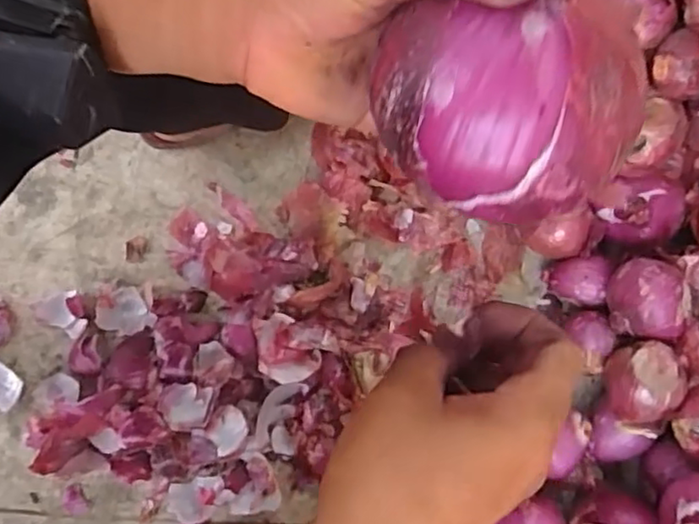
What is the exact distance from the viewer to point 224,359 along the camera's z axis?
2.327 ft

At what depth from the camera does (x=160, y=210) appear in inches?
29.60

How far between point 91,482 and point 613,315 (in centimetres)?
58.5

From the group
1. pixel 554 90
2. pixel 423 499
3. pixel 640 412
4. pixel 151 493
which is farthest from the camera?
pixel 151 493

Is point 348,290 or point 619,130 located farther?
point 348,290

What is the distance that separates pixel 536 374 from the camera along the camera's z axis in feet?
0.798

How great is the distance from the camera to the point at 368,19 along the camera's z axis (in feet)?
0.696

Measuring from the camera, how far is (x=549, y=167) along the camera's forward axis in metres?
0.192

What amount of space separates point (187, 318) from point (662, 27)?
570mm

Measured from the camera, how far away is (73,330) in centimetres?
71.4

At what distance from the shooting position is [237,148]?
77.1 centimetres

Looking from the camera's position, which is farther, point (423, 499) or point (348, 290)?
point (348, 290)

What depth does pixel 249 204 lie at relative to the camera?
76.4 cm

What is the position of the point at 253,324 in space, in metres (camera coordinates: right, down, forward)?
(-0.106, 0.069, 0.711)

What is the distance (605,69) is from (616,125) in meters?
0.017

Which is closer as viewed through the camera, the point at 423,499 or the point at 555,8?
the point at 555,8

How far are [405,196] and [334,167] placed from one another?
89 millimetres

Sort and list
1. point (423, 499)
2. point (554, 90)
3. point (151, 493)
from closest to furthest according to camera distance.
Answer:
point (554, 90)
point (423, 499)
point (151, 493)

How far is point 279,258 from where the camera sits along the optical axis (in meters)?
0.739

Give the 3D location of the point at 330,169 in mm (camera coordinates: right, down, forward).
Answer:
(-23, -108, 757)

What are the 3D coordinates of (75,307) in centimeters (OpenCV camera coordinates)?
(-29.8, 4.9, 70.9)

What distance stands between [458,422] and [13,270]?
2.156ft

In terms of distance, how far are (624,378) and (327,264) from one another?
0.334 meters
